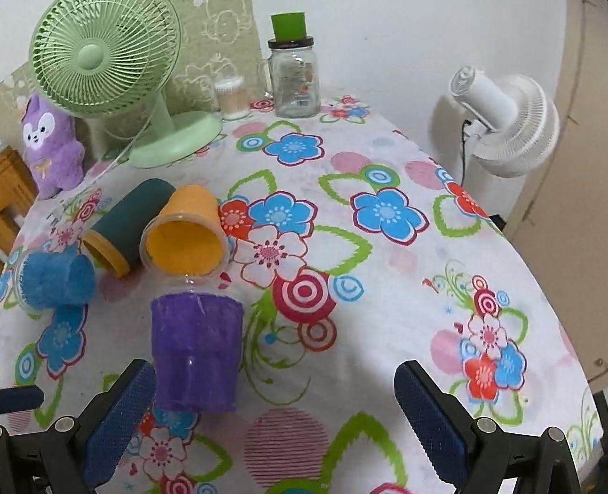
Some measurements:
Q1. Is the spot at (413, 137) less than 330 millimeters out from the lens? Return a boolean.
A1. False

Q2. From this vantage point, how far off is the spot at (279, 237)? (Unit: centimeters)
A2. 28.0 centimeters

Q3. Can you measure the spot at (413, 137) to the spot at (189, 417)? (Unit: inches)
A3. 32.2 inches

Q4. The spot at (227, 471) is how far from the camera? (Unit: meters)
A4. 0.147 meters

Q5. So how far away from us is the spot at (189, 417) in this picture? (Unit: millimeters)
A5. 172 millimeters

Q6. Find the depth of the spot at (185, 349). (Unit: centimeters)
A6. 15.0 centimeters

